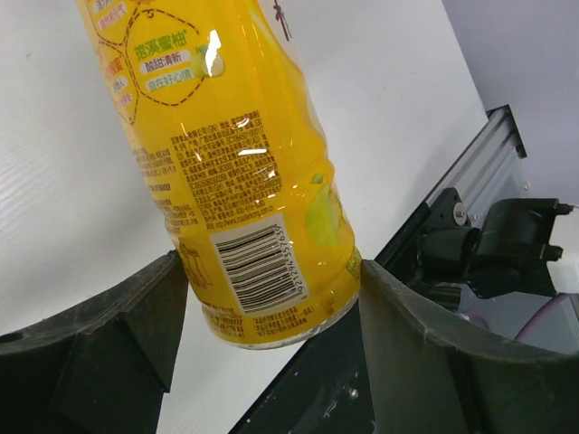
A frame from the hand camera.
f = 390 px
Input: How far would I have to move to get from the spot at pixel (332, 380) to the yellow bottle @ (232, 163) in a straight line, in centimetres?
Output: That's roughly 32.3cm.
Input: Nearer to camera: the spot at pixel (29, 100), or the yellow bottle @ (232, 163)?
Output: The yellow bottle @ (232, 163) is in front.
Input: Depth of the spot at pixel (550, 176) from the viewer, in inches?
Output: Roughly 25.5in from the viewpoint.
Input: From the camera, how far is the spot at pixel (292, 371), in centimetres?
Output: 35.2cm or so.
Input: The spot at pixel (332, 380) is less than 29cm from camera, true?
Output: no
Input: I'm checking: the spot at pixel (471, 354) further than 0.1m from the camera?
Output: no
